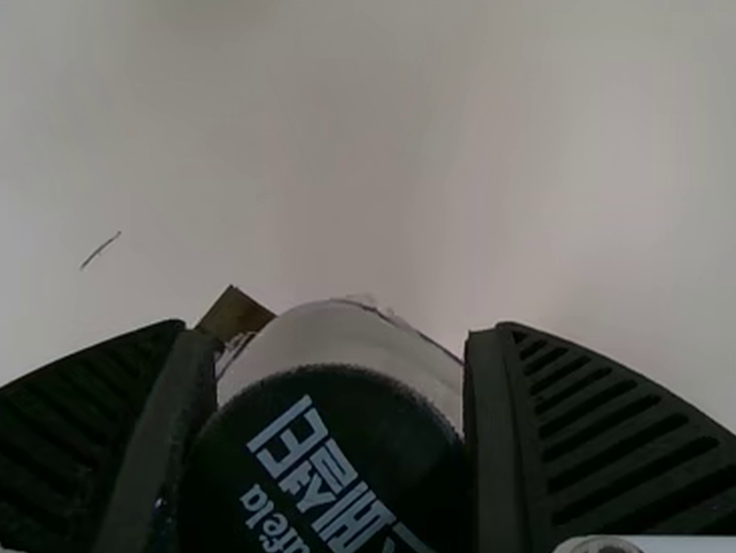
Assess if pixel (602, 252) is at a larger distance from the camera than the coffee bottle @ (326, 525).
Yep
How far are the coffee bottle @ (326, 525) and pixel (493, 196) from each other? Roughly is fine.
About 10 inches.
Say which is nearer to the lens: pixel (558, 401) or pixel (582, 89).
Pixel (558, 401), by the look of it.
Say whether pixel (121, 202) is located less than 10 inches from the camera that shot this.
Nope
